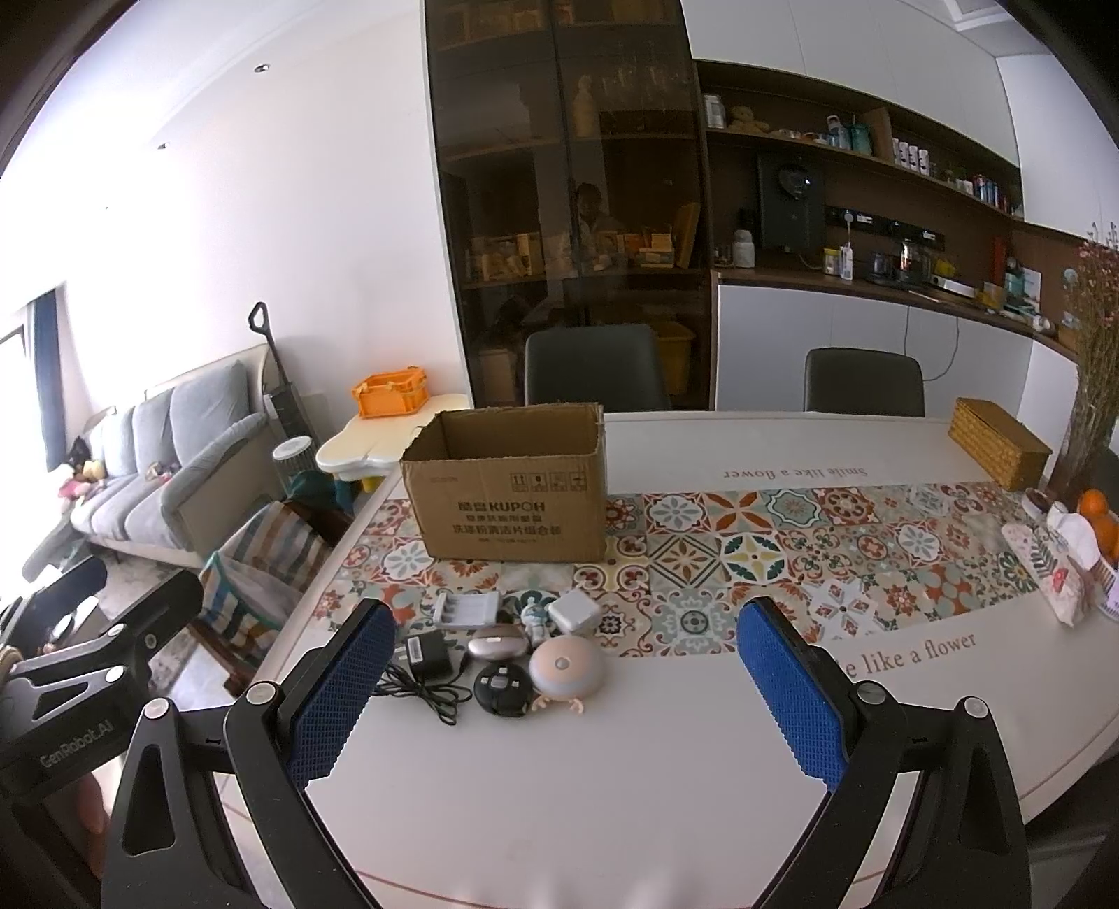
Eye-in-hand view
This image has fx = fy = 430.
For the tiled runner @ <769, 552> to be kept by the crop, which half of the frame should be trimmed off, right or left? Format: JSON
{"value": "left"}
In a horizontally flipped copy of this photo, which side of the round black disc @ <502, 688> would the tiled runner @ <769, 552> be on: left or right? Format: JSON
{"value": "left"}
